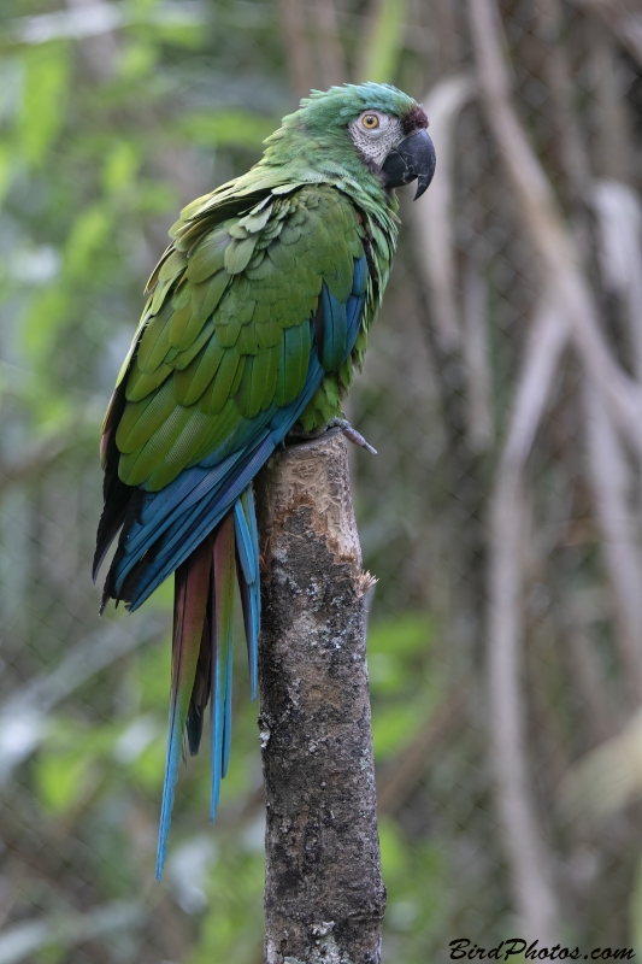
The parrot @ x=243, y=377 sits 31.8 inches from the camera.
The distance from the camera to the spot at pixel x=312, y=810 is 27.6 inches.
A string stretched from the spot at pixel x=293, y=210 to the parrot @ x=243, y=377 would measure 3.8 inches.
The camera is separated from the spot at pixel x=121, y=451 by 31.3 inches.
The spot at pixel x=325, y=515 is at a depth of 29.1 inches.
